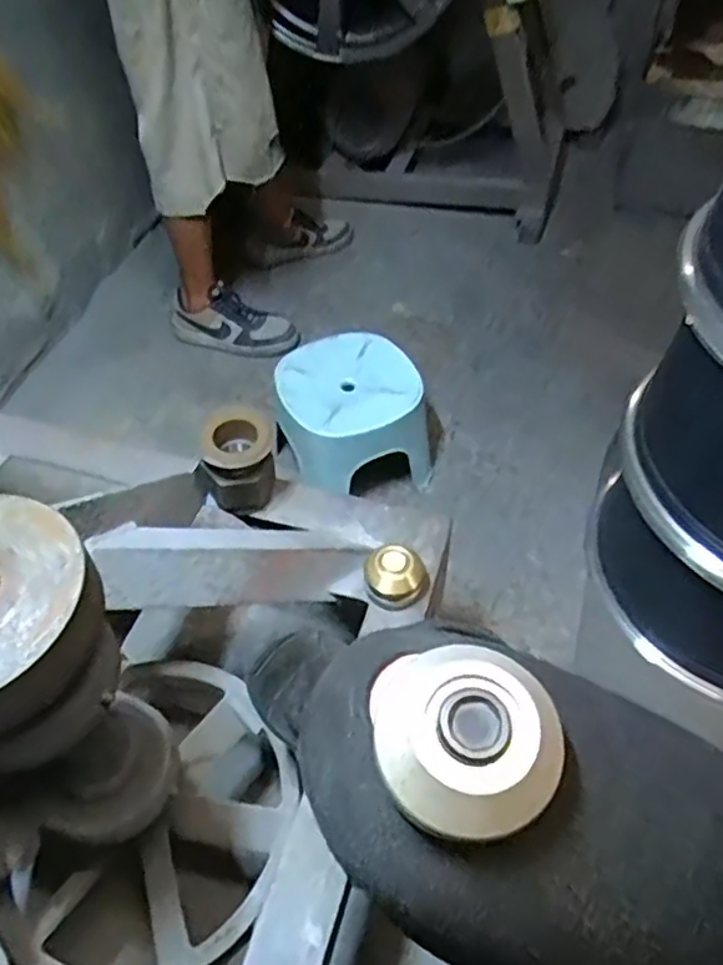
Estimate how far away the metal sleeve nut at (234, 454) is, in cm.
83.5
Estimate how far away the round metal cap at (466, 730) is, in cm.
24.5
